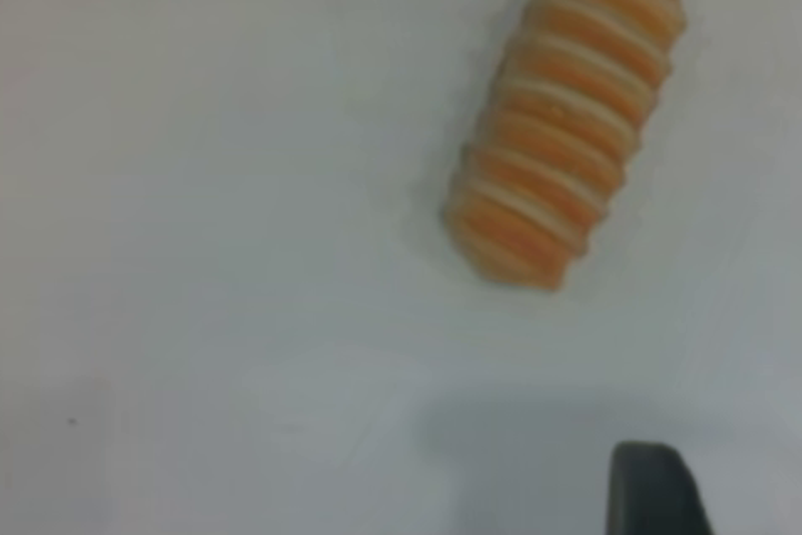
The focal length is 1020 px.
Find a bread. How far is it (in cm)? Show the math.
Pixel: (585, 69)
Edge pixels: (494, 82), (640, 143)
Size in the image = sqrt((640 - 494)^2 + (143 - 82)^2) = 158 px
Real size: about 6.1 cm
Distance from the camera = focal length * real size / size in the image = 1020 * 6.1 / 158 = 39.4 cm
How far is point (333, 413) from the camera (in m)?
0.401
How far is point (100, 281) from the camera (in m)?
0.402
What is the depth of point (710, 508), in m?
0.406
